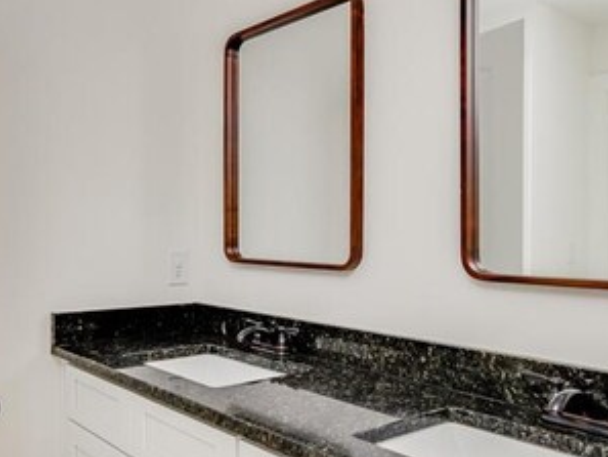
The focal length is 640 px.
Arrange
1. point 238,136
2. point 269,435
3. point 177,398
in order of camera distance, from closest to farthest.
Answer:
point 269,435, point 177,398, point 238,136

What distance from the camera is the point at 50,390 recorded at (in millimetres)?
1870

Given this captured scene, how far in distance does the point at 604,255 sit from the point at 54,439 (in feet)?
5.14

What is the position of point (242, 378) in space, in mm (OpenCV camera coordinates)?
(-167, 391, 1662)

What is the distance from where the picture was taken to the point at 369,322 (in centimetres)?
172

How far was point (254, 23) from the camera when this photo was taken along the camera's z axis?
6.64 feet

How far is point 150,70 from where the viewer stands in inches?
83.6

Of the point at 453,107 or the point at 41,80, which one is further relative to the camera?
the point at 41,80

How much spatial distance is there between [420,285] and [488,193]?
277 mm

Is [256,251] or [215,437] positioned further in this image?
[256,251]

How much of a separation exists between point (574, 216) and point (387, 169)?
0.46 metres

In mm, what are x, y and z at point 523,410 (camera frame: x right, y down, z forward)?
(425, 363, 1352)

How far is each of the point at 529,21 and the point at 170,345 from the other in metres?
1.26

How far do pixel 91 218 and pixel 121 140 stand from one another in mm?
281

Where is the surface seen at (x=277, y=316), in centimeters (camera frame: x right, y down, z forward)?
(-9, 27, 196)

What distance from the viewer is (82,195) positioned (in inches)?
76.5

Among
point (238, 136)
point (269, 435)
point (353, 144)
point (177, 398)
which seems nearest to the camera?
point (269, 435)

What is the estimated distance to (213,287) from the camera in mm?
2189

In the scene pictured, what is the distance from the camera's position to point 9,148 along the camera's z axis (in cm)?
177

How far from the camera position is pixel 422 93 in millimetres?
1588

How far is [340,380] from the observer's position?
1560mm

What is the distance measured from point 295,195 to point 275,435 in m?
0.92

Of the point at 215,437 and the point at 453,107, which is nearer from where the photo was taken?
the point at 215,437
